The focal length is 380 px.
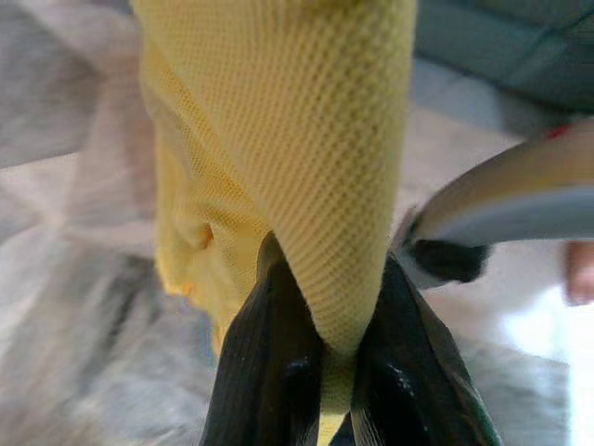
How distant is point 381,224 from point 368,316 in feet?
0.05

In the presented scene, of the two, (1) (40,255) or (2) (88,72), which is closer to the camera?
(1) (40,255)

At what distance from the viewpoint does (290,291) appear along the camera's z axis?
0.210 ft

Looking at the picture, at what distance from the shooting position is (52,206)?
0.75 metres

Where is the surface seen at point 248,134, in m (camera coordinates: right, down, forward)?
(-0.008, -0.015, 0.062)

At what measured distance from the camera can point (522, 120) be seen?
103.2 cm

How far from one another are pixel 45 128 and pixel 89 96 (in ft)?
0.38

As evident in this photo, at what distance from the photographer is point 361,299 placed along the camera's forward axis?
5.9 centimetres

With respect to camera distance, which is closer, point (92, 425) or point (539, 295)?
point (92, 425)

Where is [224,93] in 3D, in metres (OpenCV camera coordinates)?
(-0.013, -0.022, 0.063)

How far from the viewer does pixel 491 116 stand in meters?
1.01

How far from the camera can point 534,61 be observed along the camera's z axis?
0.92 m

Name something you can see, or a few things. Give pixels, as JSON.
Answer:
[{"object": "yellow mesh cloth", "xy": [306, 167]}]

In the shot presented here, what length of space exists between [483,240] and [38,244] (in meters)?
0.75

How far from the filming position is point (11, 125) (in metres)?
0.80

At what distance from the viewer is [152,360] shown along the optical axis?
0.67m

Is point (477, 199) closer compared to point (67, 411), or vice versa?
point (477, 199)

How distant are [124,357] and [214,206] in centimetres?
65.8
